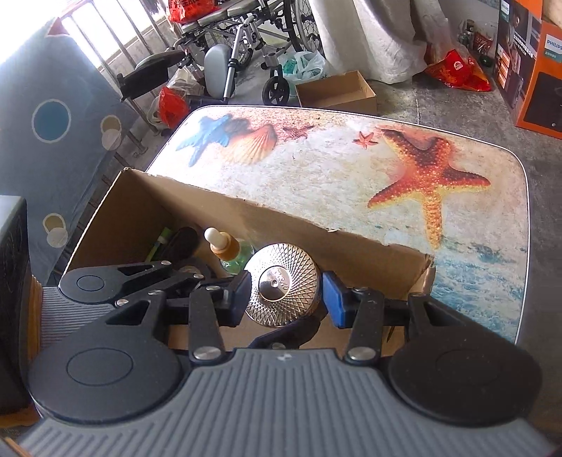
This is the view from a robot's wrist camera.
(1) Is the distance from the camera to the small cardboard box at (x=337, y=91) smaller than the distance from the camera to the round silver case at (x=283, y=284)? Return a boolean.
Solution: False
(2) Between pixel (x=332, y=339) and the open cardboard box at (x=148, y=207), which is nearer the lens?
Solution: pixel (x=332, y=339)
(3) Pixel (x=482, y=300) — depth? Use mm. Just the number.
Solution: 193
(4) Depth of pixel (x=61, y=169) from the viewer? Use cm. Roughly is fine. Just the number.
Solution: 94
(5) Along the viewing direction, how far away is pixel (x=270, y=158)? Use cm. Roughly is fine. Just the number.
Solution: 36
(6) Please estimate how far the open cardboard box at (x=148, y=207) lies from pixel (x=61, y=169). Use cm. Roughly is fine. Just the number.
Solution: 116
